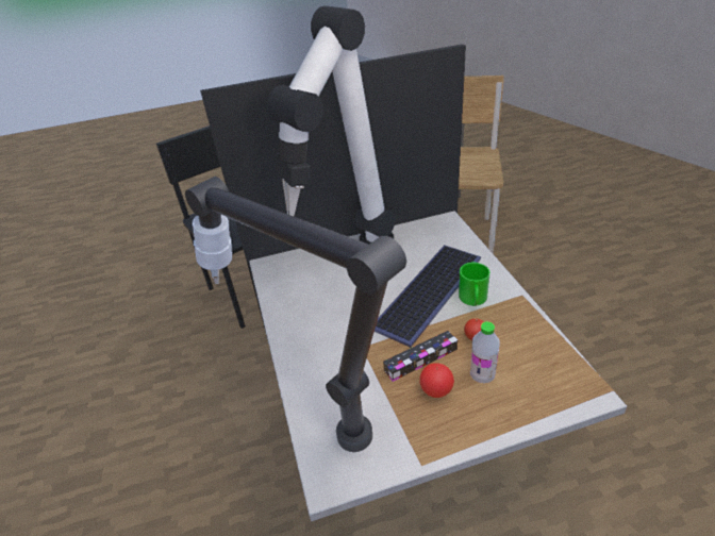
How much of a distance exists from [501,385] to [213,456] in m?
1.26

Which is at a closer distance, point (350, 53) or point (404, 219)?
point (350, 53)

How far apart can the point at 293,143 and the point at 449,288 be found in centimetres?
61.8

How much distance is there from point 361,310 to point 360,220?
2.823 ft

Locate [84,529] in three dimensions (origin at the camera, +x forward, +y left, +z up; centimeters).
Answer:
(181.0, 95.6, -91.6)

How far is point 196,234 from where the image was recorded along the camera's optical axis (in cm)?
110.5

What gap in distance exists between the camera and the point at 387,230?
1647 mm

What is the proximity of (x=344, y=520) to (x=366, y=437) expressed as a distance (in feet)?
2.67

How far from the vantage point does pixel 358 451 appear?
1123mm

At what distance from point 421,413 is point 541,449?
0.95 metres

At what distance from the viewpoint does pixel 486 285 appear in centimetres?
142.3

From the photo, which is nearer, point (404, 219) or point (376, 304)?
point (376, 304)

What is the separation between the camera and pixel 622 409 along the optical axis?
3.838 feet

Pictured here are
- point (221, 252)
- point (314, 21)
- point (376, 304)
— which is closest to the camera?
point (376, 304)

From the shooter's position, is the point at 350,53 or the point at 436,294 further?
the point at 436,294

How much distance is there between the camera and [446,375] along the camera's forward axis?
1.19m

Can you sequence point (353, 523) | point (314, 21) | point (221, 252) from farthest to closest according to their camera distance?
point (353, 523) → point (314, 21) → point (221, 252)

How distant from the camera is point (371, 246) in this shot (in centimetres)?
74.6

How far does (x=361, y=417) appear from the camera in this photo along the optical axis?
1.09 m

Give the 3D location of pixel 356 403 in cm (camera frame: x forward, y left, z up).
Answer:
(105.4, 0.1, -27.8)

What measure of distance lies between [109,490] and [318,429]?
1.20m

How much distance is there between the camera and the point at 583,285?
2.58m

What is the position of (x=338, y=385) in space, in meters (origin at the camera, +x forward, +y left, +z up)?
(1.005, 0.036, -0.230)
